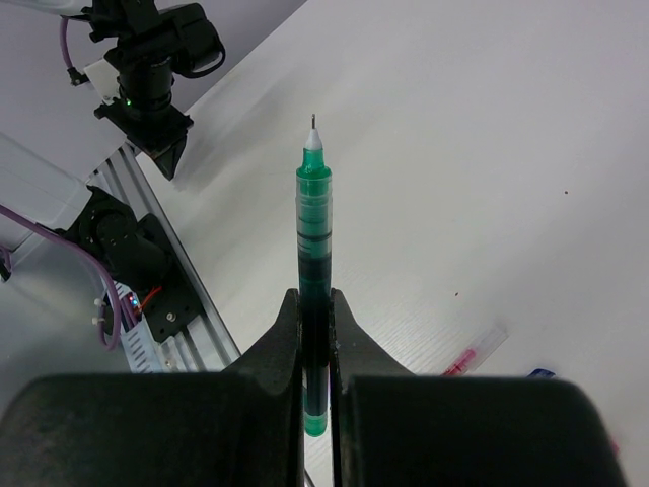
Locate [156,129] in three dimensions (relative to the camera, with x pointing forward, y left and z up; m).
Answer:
(0.508, 0.214, 0.149)

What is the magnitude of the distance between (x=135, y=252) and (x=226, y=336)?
14.4 centimetres

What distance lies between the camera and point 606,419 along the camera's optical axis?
0.921 feet

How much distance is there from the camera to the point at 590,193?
35.1 cm

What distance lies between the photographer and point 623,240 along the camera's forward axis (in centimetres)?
32.5

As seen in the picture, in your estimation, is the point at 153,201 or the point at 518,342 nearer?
the point at 518,342

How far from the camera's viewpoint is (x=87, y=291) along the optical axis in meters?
0.569

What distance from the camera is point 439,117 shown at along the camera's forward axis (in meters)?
0.454

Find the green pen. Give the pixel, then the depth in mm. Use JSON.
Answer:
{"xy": [313, 223], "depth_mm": 110}

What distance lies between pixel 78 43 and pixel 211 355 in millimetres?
505

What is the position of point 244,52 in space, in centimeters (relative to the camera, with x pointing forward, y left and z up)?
(72.4, 14.3, 35.3)

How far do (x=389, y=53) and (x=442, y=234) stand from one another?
287mm

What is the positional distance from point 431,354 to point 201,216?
35.3 centimetres

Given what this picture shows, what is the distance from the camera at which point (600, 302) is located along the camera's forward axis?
31.3 cm

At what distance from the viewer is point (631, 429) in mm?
273

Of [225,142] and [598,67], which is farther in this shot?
[225,142]

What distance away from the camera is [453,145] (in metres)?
0.430

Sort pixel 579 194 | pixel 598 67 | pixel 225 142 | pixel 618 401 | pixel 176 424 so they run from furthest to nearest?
pixel 225 142, pixel 598 67, pixel 579 194, pixel 618 401, pixel 176 424
